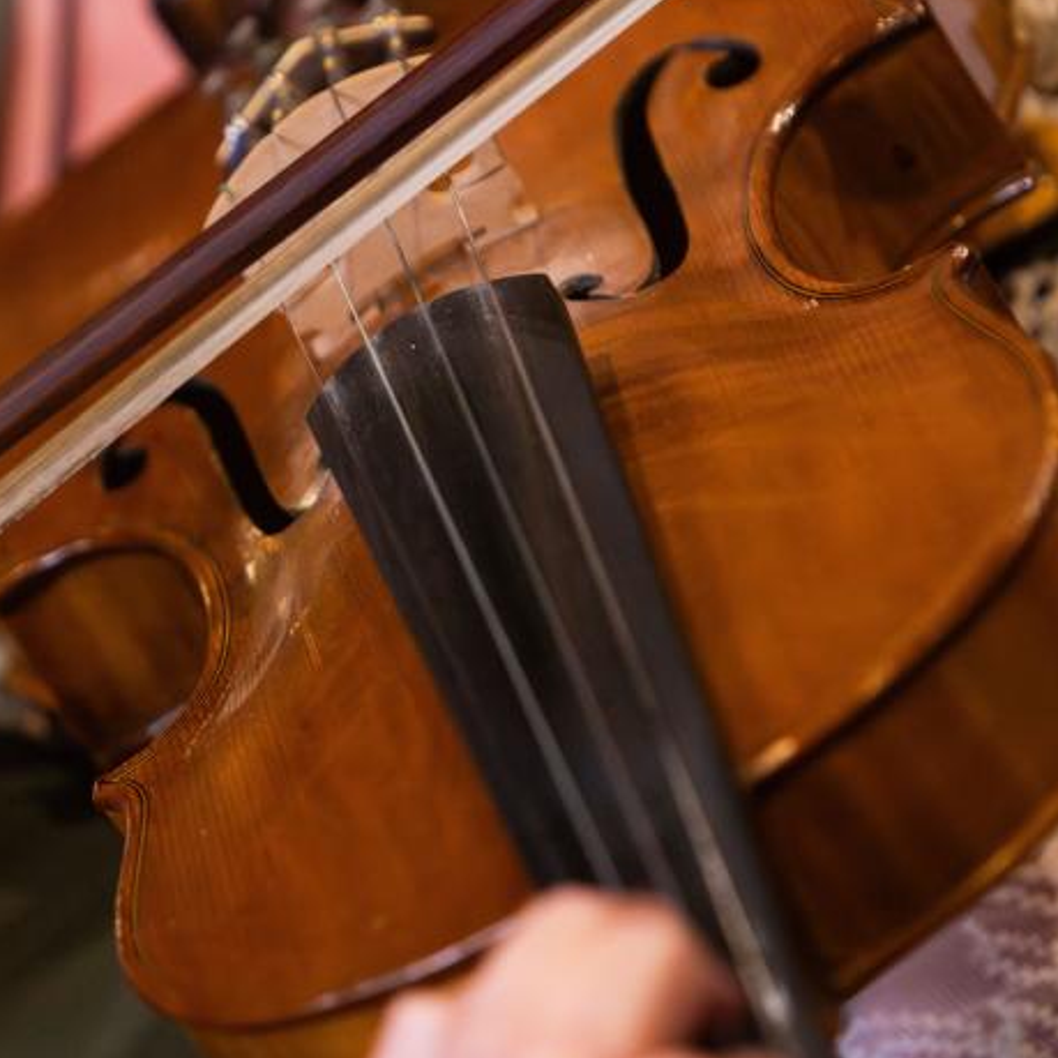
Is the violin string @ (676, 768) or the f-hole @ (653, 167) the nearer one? violin string
